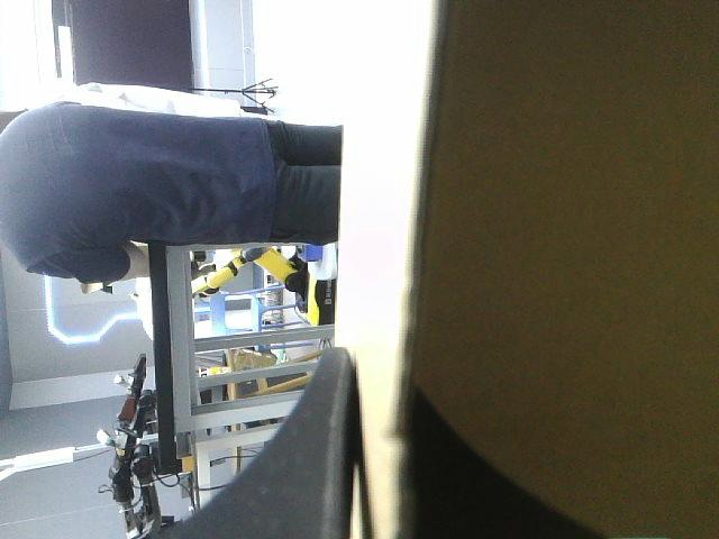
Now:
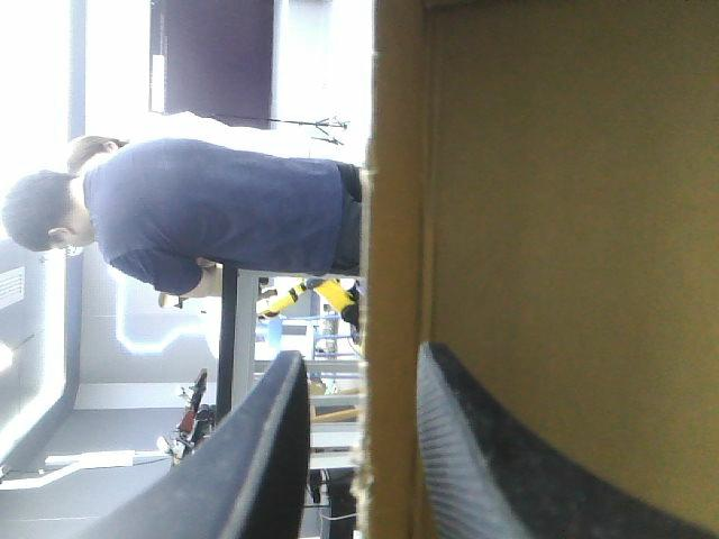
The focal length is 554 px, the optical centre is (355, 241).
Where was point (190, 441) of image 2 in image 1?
[132, 430]
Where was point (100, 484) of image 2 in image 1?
[44, 483]
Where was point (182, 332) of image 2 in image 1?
[118, 318]
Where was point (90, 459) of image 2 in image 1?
[26, 461]
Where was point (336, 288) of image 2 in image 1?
[277, 257]
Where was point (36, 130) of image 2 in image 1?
out of view
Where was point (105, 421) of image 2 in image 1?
[43, 418]
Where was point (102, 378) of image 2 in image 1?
[36, 375]
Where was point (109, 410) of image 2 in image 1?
[47, 406]
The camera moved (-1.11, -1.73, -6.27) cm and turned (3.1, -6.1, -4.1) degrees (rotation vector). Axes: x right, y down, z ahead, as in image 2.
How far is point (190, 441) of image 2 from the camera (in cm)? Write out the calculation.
In image 1: (132, 430)
Lens distortion: small
Corrected for the turn = (132, 430) rotated by (-3.1, 6.1, 4.1) degrees = (181, 442)
Shift in x = 181 - 190 = -9 px, too small to triangulate
Depth by eye: about 203.6 cm
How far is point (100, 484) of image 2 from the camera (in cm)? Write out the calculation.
In image 1: (44, 483)
Lens distortion: small
Corrected for the turn = (44, 483) rotated by (-3.1, 6.1, 4.1) degrees = (95, 485)
Shift in x = 95 - 100 = -5 px, too small to triangulate
Depth by eye: about 378.3 cm
